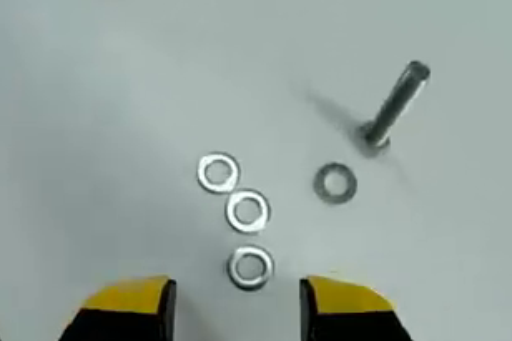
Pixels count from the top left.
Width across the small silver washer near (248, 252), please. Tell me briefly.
Just about 1.9 centimeters.
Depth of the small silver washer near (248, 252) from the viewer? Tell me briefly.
14.0 centimeters or so.
